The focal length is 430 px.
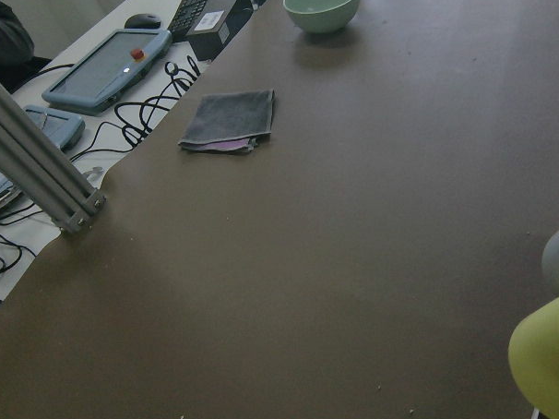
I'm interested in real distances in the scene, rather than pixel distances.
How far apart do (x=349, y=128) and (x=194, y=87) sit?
253 millimetres

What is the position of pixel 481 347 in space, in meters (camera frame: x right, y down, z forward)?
(0.147, 0.100, 0.308)

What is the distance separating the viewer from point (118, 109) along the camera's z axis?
2.643 ft

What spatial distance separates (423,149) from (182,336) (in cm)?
27.6

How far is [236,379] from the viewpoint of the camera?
0.350 metres

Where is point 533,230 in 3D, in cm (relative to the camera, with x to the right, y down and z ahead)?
(19.9, 1.6, 33.3)

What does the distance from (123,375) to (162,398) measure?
0.046 metres

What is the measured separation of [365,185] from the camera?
0.392 meters

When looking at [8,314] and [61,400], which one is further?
[8,314]

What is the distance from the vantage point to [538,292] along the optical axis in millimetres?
313

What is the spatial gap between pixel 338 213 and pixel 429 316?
4.55 inches

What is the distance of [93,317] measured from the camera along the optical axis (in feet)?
1.354

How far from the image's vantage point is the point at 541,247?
0.325 meters

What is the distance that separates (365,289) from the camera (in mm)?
350

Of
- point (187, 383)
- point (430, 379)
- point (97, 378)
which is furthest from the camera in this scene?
point (97, 378)

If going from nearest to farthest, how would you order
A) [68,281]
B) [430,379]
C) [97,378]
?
[430,379] → [97,378] → [68,281]

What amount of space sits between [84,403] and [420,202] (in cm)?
34.3

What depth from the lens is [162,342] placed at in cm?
38.2

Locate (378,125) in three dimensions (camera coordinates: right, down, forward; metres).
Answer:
(0.098, -0.082, 0.423)

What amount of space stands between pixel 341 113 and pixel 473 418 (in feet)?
0.977

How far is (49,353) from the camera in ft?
1.344

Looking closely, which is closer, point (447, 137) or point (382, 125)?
point (447, 137)

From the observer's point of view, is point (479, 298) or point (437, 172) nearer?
point (479, 298)
